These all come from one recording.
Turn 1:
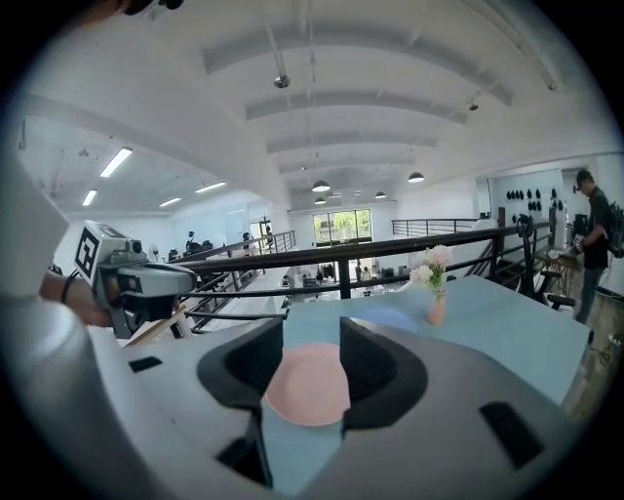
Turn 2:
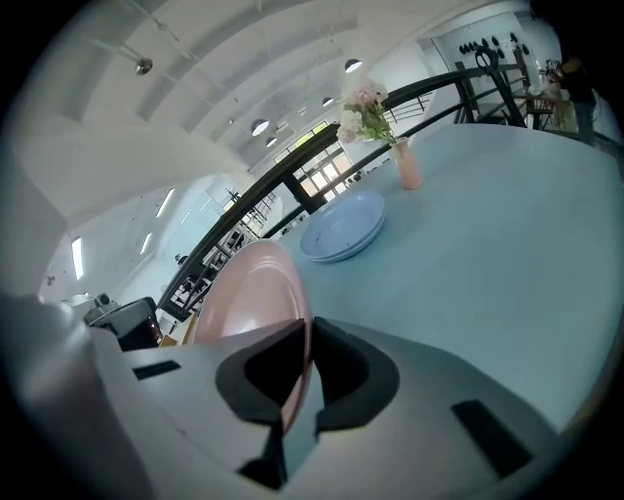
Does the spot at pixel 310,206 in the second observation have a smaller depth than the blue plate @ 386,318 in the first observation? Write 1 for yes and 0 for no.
0
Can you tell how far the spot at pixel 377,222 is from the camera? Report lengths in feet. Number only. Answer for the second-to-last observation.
21.8
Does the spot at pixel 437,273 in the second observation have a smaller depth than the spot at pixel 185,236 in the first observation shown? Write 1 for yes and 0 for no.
1
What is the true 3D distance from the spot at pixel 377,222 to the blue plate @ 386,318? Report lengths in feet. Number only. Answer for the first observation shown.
22.7
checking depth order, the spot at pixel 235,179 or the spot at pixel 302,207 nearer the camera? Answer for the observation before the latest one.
spot at pixel 235,179
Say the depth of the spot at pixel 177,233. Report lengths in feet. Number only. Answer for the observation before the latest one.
15.6
